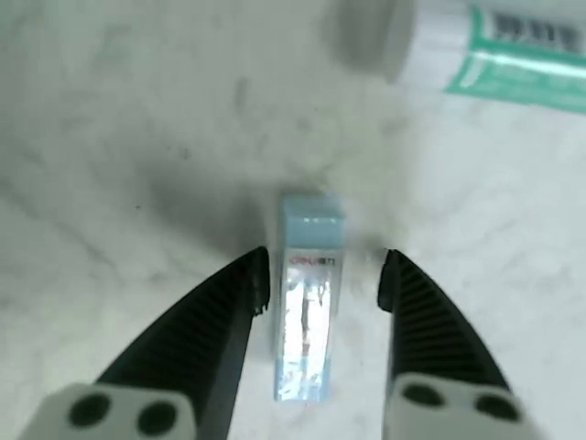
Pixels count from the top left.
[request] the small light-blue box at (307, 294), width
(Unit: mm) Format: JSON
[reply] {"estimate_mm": 18}
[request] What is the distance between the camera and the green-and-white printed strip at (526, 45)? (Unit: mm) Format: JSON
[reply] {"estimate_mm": 104}
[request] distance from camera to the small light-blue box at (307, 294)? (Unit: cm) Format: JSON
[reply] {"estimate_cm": 12.3}
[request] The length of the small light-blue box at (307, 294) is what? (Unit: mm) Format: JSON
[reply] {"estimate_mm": 67}
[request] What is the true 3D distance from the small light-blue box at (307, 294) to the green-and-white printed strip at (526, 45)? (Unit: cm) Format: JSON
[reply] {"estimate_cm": 8.8}
